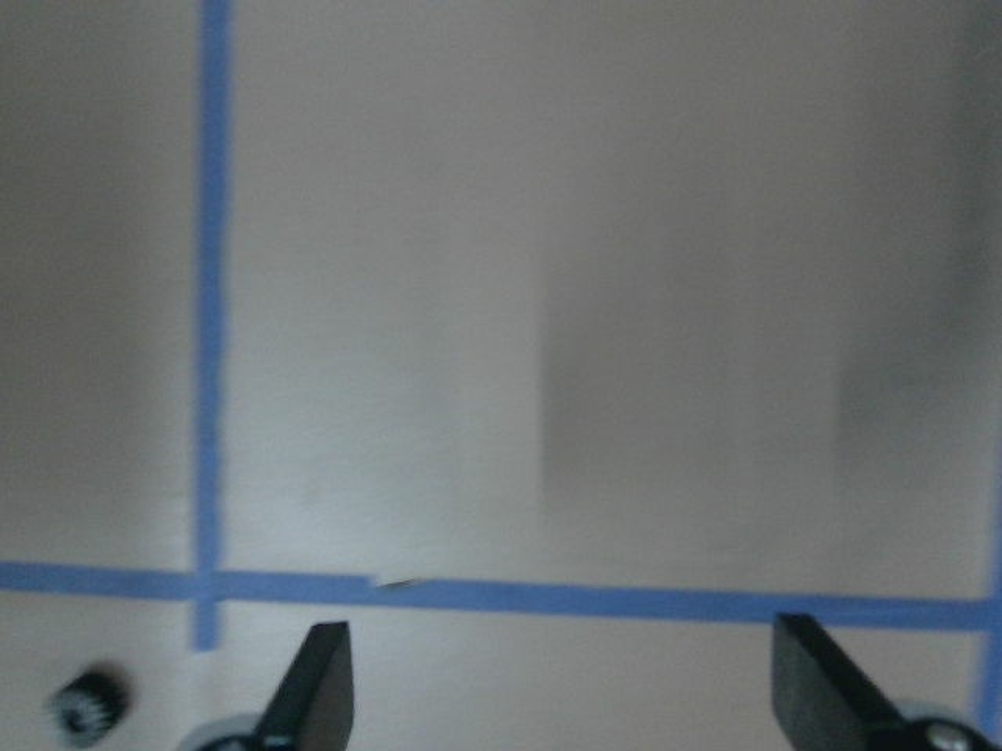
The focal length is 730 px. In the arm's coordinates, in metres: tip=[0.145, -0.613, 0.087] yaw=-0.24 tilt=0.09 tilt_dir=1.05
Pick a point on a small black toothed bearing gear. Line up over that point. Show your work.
Small black toothed bearing gear: at (88, 704)
Spot straight below the gripper: (534, 539)
Error right in the picture ≈ -0.156 m
Error up in the picture ≈ -0.056 m
Picture right, in the arm's axes = (cos(yaw), sin(yaw)) = (cos(-0.24), sin(-0.24)) = (0.971, -0.238)
Picture up, in the arm's axes = (-sin(yaw), cos(yaw)) = (0.238, 0.971)
Move = error right · picture right + error up · picture up = -0.156 · (0.971, -0.238) + (-0.056) · (0.238, 0.971) = (-0.165, -0.017) m
Goal = tip + move = (0.145, -0.613) + (-0.165, -0.017) = (-0.020, -0.630) m
Distance to move = √((-0.165)² + (-0.017)²) = 0.166 m
Already lined up (within 0.02 m)? 0.166 ≥ 0.02, so no
